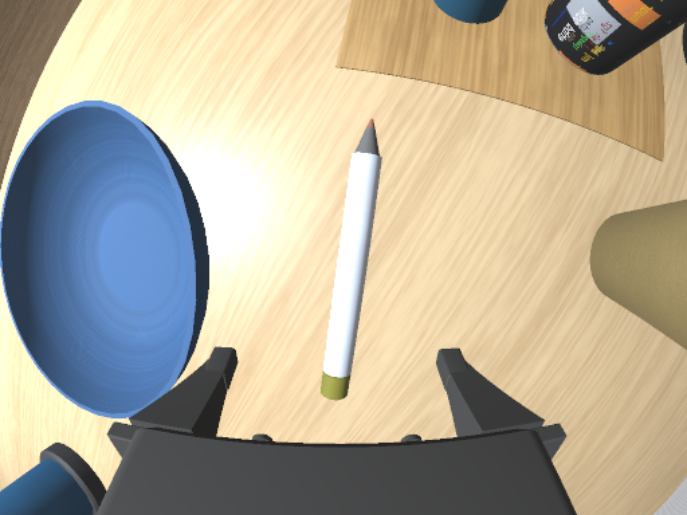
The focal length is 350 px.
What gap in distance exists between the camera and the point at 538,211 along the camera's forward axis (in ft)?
0.53

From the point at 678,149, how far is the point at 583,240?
0.336ft

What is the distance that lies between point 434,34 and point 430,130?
56 millimetres

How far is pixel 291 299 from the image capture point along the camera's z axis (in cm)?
18.3

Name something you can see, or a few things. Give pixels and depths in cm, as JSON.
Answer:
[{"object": "marker", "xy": [352, 264], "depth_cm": 16.2}, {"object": "bowl", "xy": [103, 259], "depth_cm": 19.4}, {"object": "cup", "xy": [646, 266], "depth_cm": 10.4}]

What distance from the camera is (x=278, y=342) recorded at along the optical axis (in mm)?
187

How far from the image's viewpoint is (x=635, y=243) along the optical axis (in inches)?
4.51

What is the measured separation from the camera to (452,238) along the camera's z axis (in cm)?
16.9

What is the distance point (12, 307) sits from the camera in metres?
0.15

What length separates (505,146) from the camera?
160 mm

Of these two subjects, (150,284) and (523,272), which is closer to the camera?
(523,272)

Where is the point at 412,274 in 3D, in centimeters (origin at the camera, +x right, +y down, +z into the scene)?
(3.5, 0.8, 17.3)

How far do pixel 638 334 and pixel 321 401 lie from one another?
19.8 centimetres

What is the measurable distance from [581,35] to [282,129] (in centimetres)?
16.3

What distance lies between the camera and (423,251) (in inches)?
6.75

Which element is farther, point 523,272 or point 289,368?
point 289,368

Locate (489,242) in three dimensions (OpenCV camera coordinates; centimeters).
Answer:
(7.3, -0.8, 16.6)
